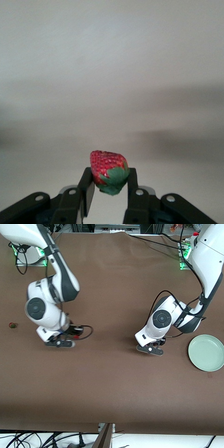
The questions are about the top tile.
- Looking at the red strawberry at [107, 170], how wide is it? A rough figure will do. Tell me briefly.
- Around 3 cm, I'd say.
